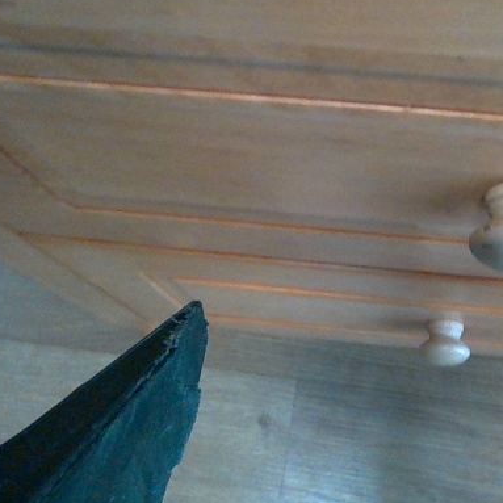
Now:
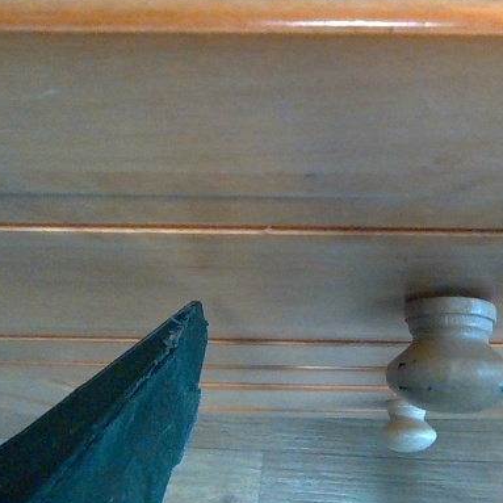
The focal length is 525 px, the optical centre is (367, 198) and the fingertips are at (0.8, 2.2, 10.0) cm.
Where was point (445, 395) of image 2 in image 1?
out of view
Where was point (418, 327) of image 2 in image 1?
[497, 205]
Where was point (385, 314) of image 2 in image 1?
[465, 203]
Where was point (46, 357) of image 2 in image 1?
[159, 242]
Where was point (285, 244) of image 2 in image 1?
[418, 123]
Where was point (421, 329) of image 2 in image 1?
[500, 206]
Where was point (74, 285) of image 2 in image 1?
[235, 150]
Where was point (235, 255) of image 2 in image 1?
[376, 131]
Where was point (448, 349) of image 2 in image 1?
out of view
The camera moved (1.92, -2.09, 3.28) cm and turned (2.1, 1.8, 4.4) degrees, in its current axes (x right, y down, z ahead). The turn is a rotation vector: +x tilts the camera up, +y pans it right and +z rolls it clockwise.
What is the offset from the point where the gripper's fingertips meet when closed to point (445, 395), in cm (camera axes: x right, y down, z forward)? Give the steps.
In image 1: out of view, so can't triangulate
Estimated depth ≈ 9.6 cm
Right of the camera = (x − centre x) × depth / focal length = (445 − 367) × 9.6 / 525 = 1.4 cm
Down from the camera = (y − centre y) × depth / focal length = (395 − 198) × 9.6 / 525 = 3.6 cm
Offset = (right, down, depth) − fingertips = (1.4, 3.6, 9.6) − (0.8, 2.2, 10.0) = (0.6, 1.4, -0.4) cm
Would the fingertips close on that exact spot? yes
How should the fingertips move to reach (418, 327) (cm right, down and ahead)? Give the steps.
In image 1: (497, 205)
Lens distortion: small
Without the rotation = (497, 205) rotated by (-2.1, -1.8, -4.4) degrees = (481, 215)
Parallax in y = 215 − 327 = -112 px
Pixels from centre = 215 − 198 = 17 px
Depth = (focal length × move down − pixels from centre × move ahead) / parallax = (525 × (-2.09) − 17 × 3.28) / (-112) = (-1097.25 − 55.76) / (-112) = -1153.01 / (-112) = 10.3 cm
Right of the camera = (x − centre x) × depth / focal length = (418 − 367) × 10.3 / 525 = 1.0 cm
Down from the camera = (y − centre y) × depth / focal length = (327 − 198) × 10.3 / 525 = 2.5 cm
Offset = (right, down, depth) − fingertips = (1.0, 2.5, 10.3) − (0.8, 2.2, 10.0) = (0.2, 0.3, 0.3) cm
Would the fingertips close on that exact spot? yes
